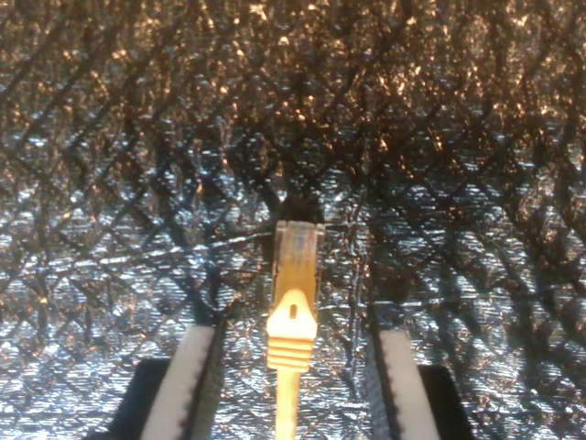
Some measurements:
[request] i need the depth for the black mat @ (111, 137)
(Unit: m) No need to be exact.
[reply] 0.13 metres.
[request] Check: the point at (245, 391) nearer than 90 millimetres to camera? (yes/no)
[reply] No.
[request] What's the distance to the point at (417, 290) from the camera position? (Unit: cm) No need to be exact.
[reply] 14 centimetres.
